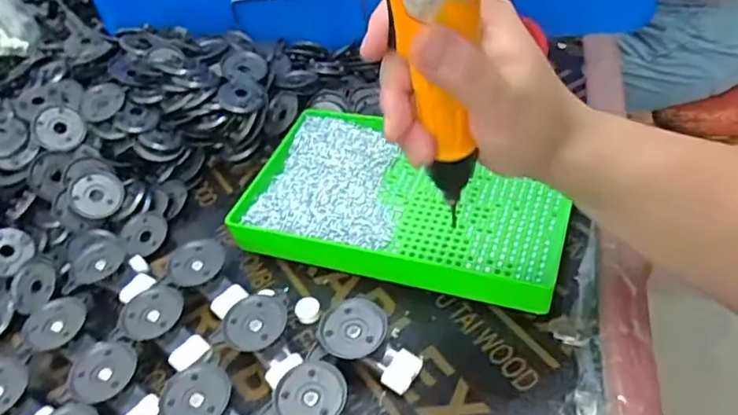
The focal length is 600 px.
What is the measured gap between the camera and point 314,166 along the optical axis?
508 mm

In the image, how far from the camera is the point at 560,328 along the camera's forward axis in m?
0.391

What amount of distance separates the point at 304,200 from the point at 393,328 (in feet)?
0.451

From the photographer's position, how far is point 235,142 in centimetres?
54.1

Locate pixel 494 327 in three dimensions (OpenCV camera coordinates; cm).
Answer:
(8.4, 8.0, 40.0)

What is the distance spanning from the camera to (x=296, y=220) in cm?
47.4

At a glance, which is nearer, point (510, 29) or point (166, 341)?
point (510, 29)

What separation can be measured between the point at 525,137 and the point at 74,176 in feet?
1.323

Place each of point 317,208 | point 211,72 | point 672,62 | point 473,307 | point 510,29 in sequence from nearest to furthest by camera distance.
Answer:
point 510,29 < point 473,307 < point 317,208 < point 211,72 < point 672,62

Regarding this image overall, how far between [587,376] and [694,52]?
2.284 feet

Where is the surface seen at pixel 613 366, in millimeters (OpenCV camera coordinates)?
(147, 96, 359)

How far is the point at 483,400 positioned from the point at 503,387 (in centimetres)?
1.6

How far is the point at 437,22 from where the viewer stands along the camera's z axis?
0.249 metres

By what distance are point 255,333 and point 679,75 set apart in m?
0.793

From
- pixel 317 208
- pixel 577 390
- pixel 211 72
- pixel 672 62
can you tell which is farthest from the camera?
pixel 672 62

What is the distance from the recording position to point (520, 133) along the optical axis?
0.282 metres

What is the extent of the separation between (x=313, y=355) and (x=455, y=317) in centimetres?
10.2

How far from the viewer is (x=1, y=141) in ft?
1.681

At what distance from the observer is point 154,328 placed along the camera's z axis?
1.345 ft

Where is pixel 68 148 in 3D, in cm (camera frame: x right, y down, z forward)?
(-26.9, -5.3, 53.3)

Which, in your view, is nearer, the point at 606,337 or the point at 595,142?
the point at 595,142

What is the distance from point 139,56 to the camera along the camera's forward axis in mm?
576
